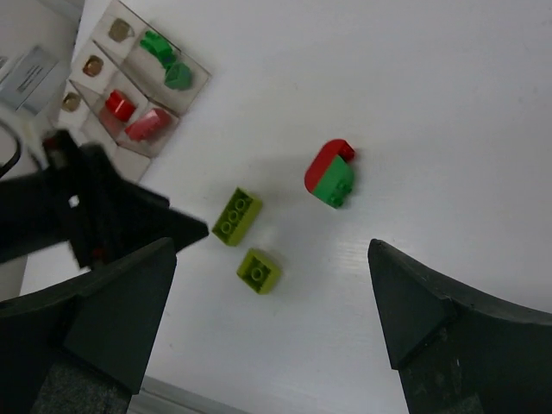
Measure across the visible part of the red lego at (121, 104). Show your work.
Real span ≈ 3.6 cm
Endpoints: (112, 113), (128, 98)
Span in the image = √((128 - 112)² + (113 - 98)²) = 22 px
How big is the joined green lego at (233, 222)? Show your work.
Real span ≈ 6.6 cm
Endpoints: (222, 241), (251, 194)
Span in the image = √((251 - 222)² + (241 - 194)²) = 55 px
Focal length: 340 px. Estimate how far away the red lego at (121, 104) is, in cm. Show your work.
Distance = focal length · real span / span in the image = 340 · 3.6 / 22 = 55.6 cm
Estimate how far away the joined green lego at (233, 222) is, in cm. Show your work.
Distance = focal length · real span / span in the image = 340 · 6.6 / 55 = 40.8 cm
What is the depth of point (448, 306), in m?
0.079
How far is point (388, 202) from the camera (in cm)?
33.6
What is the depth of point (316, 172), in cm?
34.6
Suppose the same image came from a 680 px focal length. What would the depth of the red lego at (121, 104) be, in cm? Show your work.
Distance = focal length · real span / span in the image = 680 · 3.6 / 22 = 111.3 cm
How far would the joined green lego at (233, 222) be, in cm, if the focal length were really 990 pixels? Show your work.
Distance = focal length · real span / span in the image = 990 · 6.6 / 55 = 118.8 cm
